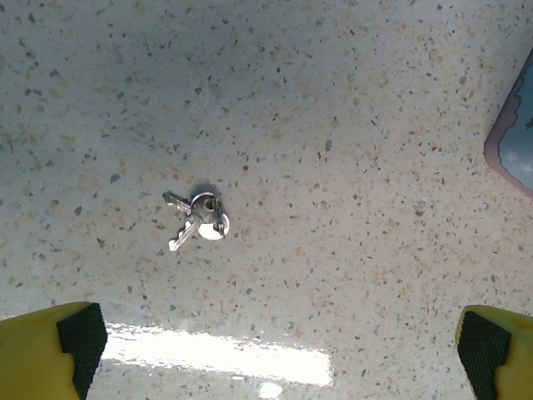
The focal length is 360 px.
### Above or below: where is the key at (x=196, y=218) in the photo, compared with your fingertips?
above

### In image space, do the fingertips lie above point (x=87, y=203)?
no

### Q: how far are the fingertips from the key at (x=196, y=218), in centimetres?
7.3 cm

